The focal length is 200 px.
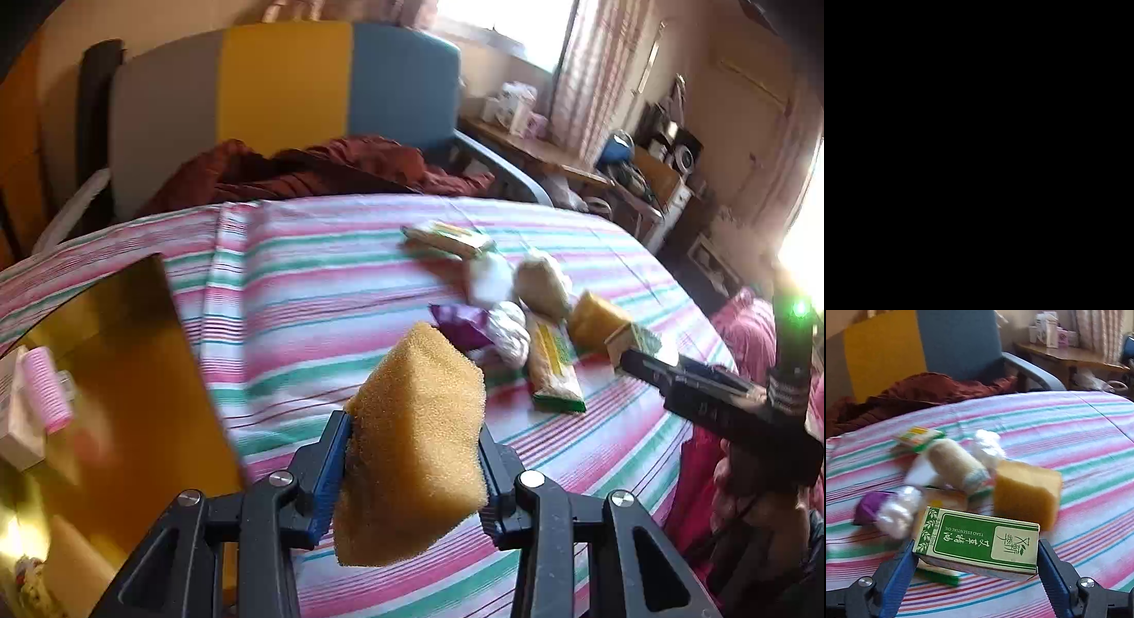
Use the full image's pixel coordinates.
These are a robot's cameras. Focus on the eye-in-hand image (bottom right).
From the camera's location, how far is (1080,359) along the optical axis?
30.38 inches

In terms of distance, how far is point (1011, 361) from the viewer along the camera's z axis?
0.825 m

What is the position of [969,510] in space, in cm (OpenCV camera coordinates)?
(-1.3, 5.6, 23.5)

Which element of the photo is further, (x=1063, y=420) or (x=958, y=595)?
(x=1063, y=420)

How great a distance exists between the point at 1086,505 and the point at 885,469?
30.5 centimetres

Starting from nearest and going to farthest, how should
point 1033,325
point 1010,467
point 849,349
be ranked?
point 1010,467, point 849,349, point 1033,325

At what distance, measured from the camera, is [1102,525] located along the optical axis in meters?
0.199

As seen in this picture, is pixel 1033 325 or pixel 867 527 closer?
pixel 867 527

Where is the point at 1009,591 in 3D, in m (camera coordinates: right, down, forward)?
(0.028, 0.117, 0.157)

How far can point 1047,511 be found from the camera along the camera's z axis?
0.189 metres

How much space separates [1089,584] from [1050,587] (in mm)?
20

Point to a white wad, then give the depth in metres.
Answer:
(899, 514), 0.194 metres

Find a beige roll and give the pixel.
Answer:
(957,462)

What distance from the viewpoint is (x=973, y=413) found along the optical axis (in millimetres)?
415

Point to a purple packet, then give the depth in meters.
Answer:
[869,506], 0.205 meters

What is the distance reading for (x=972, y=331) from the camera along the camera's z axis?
0.804m

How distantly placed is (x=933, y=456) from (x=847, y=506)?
0.535 ft

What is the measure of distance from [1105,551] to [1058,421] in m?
0.271

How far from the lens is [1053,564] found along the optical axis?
8.0 cm

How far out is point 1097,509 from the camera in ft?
0.713
